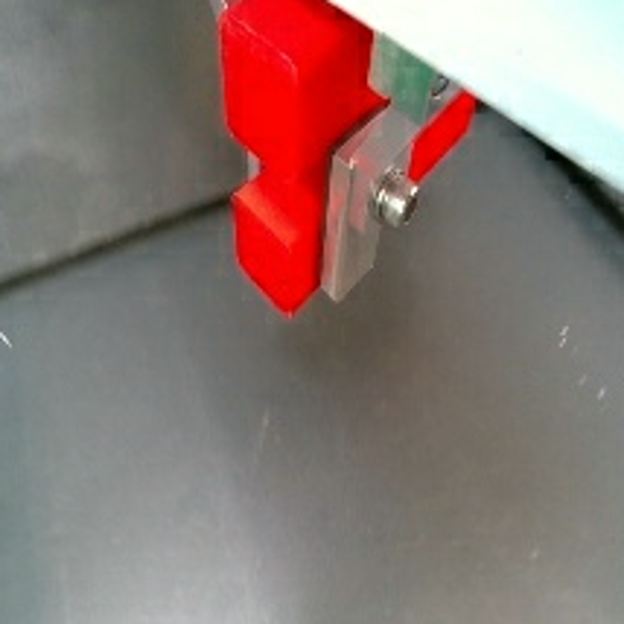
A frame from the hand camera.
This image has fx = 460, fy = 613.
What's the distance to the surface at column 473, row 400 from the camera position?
17.5 cm
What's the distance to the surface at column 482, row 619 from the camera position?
13.9 cm
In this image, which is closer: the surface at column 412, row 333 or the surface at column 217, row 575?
the surface at column 217, row 575
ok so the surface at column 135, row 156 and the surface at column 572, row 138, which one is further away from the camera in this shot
the surface at column 135, row 156
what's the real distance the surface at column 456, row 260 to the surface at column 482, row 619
11.1 cm
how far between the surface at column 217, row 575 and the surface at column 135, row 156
13.8 cm
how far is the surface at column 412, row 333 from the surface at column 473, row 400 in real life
3.0 cm
